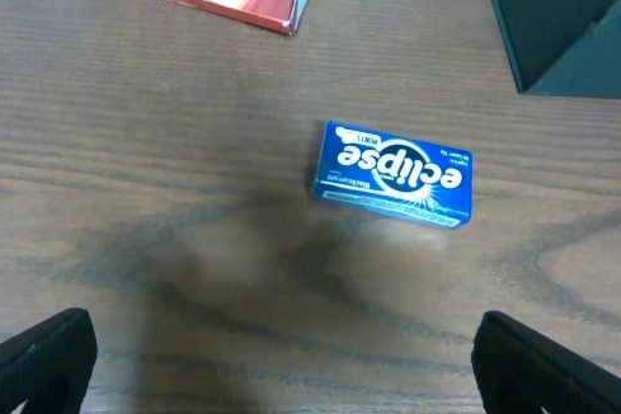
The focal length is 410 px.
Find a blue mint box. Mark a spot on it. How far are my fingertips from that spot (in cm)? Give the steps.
Where the fingertips would meet: at (277, 332), depth: about 9.5 cm
Blue mint box: at (398, 177), depth: about 19.8 cm
Forward = object depth - fingertip depth = 19.8 - 9.5 = 10.3 cm
Right of the fingertips: about 5.7 cm
Down from the fingertips: about -3.8 cm
Total distance = sqrt(forward^2 + right^2 + down^2) = sqrt(10.3^2 + 5.7^2 + (-3.8)^2) = 12.4 cm
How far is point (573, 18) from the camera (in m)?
0.207
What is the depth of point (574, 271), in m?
0.210
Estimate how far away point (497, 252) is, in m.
0.211
